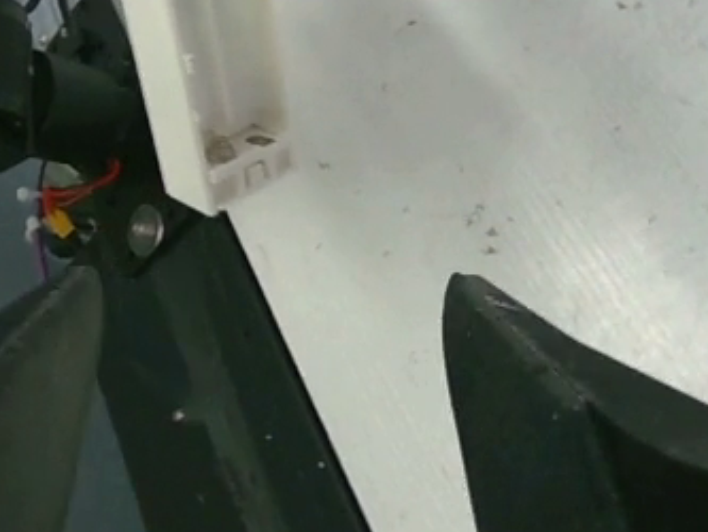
Say the depth of the spot at pixel 292,360. Answer in millimeters. Return JSON.
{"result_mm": 409}

Work out how far the spot at pixel 254,260 is from the camera's viewpoint. Answer in millimeters. Return JSON.
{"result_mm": 431}

What depth does the camera see the spot at pixel 543,45 at? Answer in millimeters. Return JSON.
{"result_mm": 341}

Ranking the spot at pixel 271,109 and the spot at pixel 436,381 by distance from the camera, which comes out farther? Return JSON.
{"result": "spot at pixel 436,381"}

what depth is the spot at pixel 324,1 at
Answer in millimeters. Return JSON.
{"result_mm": 417}

How far off is the spot at pixel 154,252 from whoever took this picture? Answer in millimeters. Return JSON.
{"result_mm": 470}

